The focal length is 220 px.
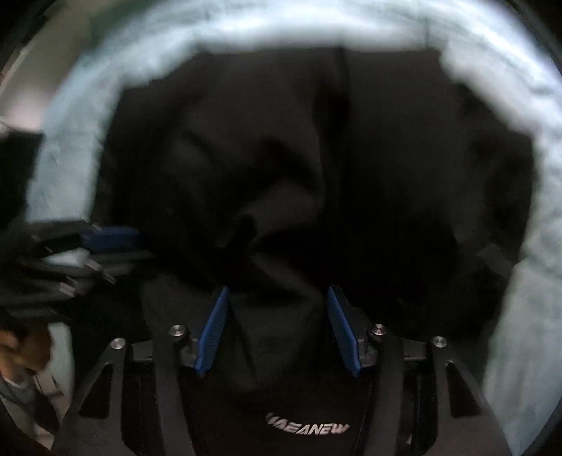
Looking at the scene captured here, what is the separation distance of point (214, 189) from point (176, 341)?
0.09 m

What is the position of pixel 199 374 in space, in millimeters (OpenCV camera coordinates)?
(-29, 52, 62)

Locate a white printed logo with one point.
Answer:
[307,428]

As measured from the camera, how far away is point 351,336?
3.00 inches

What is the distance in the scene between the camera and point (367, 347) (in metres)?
0.07

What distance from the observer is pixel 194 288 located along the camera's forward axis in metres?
0.14

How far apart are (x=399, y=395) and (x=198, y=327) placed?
8.3 cm

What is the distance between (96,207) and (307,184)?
0.601ft

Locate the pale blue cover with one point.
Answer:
[70, 158]

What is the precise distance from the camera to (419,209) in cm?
10.1

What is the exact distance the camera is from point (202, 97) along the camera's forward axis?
0.12m

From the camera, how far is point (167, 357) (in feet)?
0.20

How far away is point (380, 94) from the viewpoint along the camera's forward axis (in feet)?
0.32

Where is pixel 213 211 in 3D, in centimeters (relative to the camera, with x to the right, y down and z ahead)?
(-4.1, -1.2, 12.6)

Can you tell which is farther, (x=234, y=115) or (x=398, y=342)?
(x=234, y=115)

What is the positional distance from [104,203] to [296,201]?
16.9cm

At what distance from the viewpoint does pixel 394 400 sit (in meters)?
0.04

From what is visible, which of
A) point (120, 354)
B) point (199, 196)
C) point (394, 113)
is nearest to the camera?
point (120, 354)

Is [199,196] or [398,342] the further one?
[199,196]
